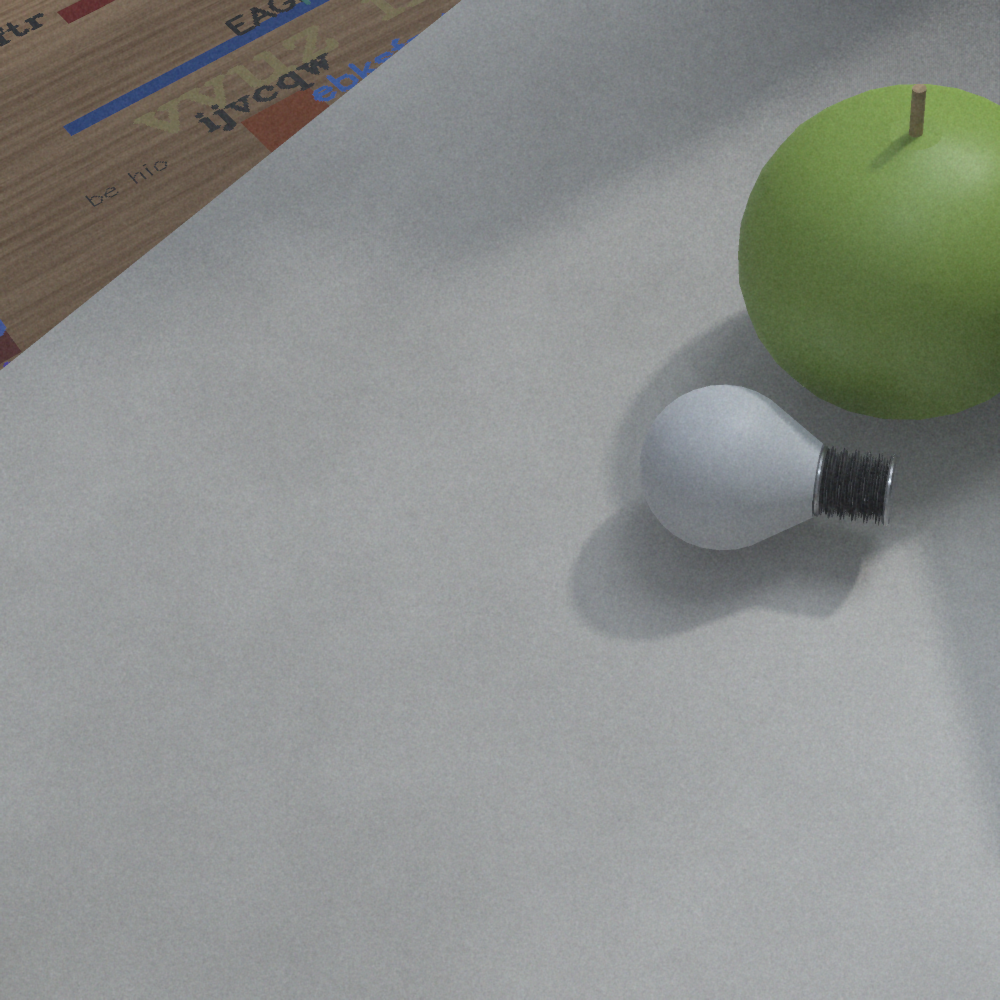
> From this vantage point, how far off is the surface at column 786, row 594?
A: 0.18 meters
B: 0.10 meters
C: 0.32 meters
C
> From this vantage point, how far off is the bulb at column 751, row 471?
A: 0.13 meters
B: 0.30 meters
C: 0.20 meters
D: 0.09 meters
B
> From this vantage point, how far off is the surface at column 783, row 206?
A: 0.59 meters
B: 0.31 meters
B
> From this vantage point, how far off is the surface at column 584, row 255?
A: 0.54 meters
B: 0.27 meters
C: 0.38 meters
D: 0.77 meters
C
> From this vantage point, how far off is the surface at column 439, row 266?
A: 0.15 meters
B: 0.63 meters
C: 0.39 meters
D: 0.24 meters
C
